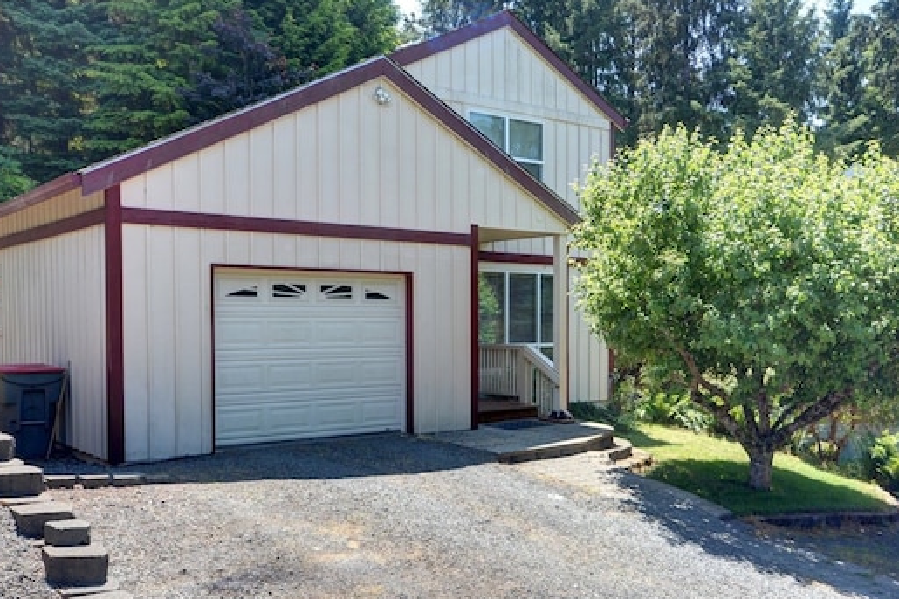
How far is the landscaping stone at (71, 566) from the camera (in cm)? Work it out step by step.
Opposite edges: (44, 567), (108, 564)
Actual size: about 38.1 cm
Apparent size = sqrt((108 - 44)^2 + (567 - 564)^2) = 64 px
Focal length: about 890 px
Distance from the camera = focal length * actual size / apparent size = 890 * 38.1 / 64 = 529.8 cm
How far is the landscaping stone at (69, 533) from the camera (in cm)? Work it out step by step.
Opposite edges: (43, 532), (90, 532)
Actual size: about 29.7 cm
Apparent size = 90 - 43 = 47 px
Distance from the camera = focal length * actual size / apparent size = 890 * 29.7 / 47 = 562.4 cm
